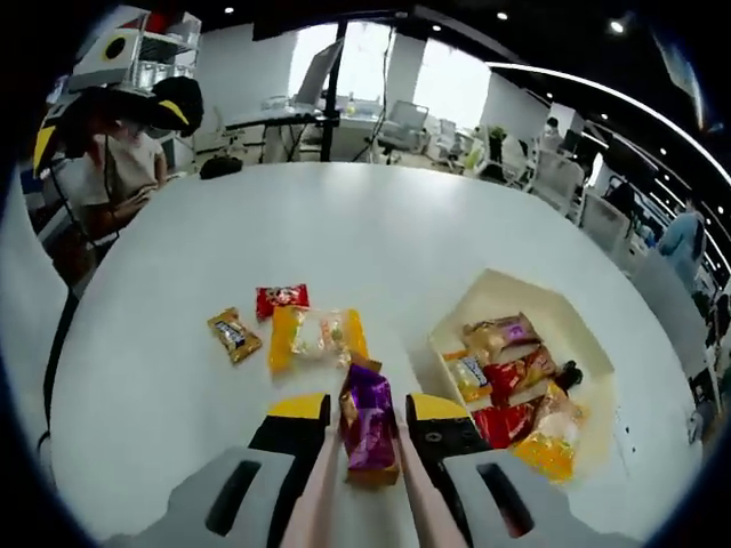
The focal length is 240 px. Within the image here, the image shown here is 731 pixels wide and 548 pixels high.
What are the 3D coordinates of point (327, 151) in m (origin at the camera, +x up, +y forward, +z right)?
(0.460, 0.748, -0.149)

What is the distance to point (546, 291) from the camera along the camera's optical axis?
0.213 metres

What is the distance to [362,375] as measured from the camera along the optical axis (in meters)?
0.134

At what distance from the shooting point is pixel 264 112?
1.936ft

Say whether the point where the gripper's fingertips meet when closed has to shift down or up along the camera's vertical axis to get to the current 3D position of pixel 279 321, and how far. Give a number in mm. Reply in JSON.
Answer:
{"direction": "up", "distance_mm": 29}

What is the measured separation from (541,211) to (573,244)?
17.6 cm

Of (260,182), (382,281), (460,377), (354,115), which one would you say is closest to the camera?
(460,377)

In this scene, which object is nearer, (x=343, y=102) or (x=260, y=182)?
(x=260, y=182)

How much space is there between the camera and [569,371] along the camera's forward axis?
15.9cm

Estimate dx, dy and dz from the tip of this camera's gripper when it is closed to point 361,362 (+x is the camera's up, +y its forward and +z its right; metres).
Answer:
(0.005, 0.019, -0.017)

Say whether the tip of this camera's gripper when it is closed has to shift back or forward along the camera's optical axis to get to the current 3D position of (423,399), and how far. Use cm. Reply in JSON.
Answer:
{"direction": "back", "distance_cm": 3.4}

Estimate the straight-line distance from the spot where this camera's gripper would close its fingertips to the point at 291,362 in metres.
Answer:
0.063

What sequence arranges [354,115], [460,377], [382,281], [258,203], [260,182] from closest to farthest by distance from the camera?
[460,377] < [382,281] < [258,203] < [260,182] < [354,115]

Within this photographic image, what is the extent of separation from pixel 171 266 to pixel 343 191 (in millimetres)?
284

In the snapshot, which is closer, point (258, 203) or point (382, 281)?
point (382, 281)

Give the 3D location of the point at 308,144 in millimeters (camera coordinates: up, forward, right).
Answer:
(2256, 3396, -993)

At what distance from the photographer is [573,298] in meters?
0.272

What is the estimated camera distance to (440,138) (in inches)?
142.83

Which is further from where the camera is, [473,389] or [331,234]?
[331,234]

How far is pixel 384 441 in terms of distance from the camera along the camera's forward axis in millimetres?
94

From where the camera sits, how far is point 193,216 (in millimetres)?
272

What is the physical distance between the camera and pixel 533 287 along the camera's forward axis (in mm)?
215

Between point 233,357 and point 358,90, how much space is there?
4.834 metres

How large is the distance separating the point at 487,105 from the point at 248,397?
6.003 metres

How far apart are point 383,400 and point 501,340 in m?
0.111

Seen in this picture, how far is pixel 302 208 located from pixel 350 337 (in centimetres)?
22.0

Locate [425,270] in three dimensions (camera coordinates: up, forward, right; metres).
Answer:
(0.014, 0.255, 0.060)
